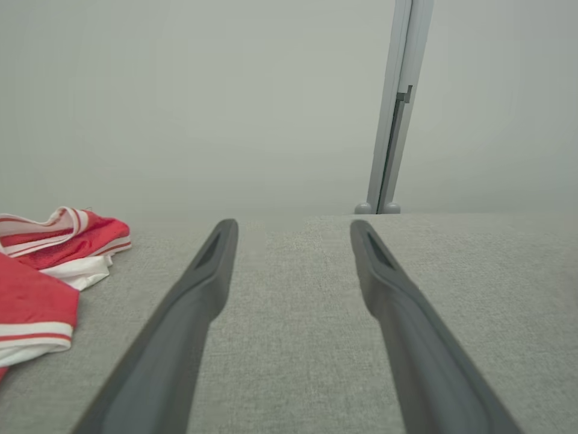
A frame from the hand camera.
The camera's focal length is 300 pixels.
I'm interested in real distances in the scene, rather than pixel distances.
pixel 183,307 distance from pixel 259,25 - 55.7 cm
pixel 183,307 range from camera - 7.2 cm
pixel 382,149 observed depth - 62.0 cm
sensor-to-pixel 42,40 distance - 50.0 cm
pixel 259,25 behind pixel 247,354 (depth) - 30.3 cm
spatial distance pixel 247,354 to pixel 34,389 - 12.9 cm
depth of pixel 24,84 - 53.3 cm
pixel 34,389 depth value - 17.9 cm
